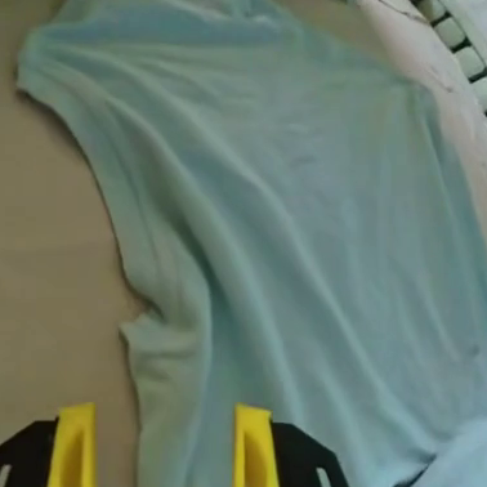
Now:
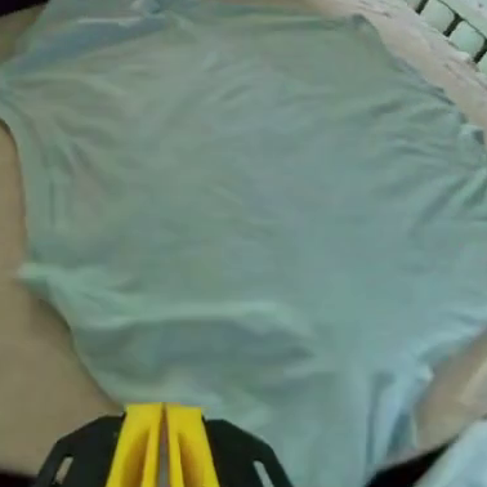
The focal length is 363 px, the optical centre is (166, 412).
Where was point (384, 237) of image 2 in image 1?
[408, 414]
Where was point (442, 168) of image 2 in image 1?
[469, 322]
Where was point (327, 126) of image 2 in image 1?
[396, 258]
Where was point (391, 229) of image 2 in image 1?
[415, 404]
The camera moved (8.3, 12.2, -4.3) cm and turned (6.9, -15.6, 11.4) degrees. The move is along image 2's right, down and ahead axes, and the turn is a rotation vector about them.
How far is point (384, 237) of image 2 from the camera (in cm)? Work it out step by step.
Match in image 1: (408, 414)
Lens distortion: too large to triangulate
Depth by eye ≈ 23.8 cm
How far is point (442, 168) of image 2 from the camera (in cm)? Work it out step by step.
Match in image 1: (469, 322)
Lens distortion: too large to triangulate
Depth by eye ≈ 26.4 cm
